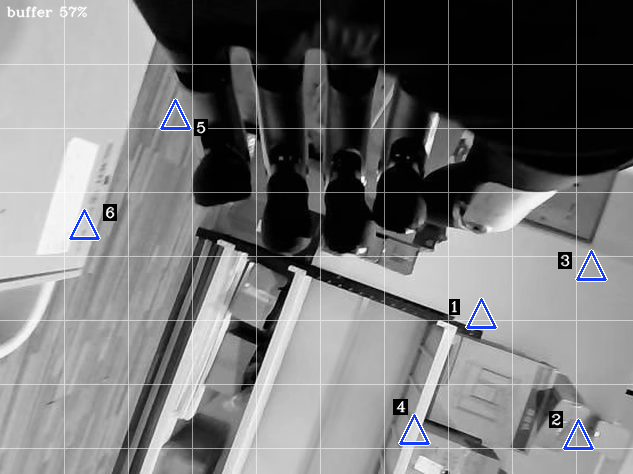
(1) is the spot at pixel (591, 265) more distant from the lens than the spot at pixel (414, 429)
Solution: yes
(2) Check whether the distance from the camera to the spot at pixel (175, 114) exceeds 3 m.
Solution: no
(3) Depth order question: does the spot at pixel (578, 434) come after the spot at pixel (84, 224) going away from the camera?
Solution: yes
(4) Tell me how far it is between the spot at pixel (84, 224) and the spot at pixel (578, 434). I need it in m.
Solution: That's roughly 2.36 m.
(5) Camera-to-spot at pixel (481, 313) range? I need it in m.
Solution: About 1.86 m.
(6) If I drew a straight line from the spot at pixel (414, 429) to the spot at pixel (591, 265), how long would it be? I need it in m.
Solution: The distance is about 1.26 m.
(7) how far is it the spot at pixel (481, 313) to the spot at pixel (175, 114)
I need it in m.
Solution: My estimate is 1.70 m.
